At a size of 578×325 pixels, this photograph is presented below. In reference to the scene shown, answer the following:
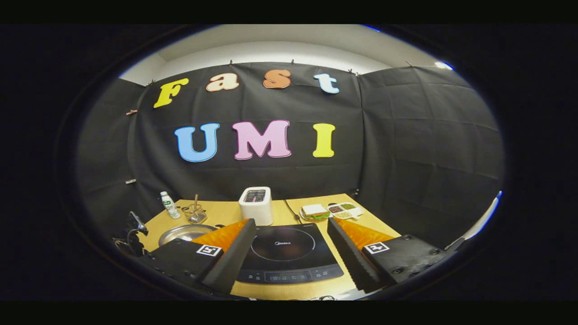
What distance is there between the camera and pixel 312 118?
0.795 m

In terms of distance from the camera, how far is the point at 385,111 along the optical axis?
646mm

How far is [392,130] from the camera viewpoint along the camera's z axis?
0.651m

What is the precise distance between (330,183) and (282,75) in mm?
942

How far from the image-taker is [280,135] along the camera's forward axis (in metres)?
0.788

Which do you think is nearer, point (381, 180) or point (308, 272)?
point (308, 272)

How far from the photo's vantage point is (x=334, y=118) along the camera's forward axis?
2.704 ft

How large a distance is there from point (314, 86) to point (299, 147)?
51.8 centimetres

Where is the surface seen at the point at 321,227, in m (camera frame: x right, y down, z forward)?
(0.129, 0.246, 0.500)

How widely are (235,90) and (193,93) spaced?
0.338m

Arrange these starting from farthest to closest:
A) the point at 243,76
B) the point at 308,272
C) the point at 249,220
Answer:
the point at 243,76 → the point at 308,272 → the point at 249,220

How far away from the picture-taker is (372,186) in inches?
34.69

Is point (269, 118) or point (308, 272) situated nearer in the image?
point (308, 272)

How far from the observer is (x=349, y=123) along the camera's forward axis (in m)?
0.851

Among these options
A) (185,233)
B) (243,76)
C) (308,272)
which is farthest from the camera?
(243,76)

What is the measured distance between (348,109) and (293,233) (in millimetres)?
955

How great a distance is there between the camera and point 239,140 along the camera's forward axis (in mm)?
750

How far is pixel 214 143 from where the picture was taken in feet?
2.403

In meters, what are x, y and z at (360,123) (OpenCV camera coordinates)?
(0.540, -0.428, 0.869)

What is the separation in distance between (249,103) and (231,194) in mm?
670

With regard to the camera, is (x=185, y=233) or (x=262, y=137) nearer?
(x=185, y=233)

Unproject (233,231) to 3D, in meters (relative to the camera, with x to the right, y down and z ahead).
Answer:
(-0.051, 0.061, 0.106)

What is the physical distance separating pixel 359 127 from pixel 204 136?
109.0cm
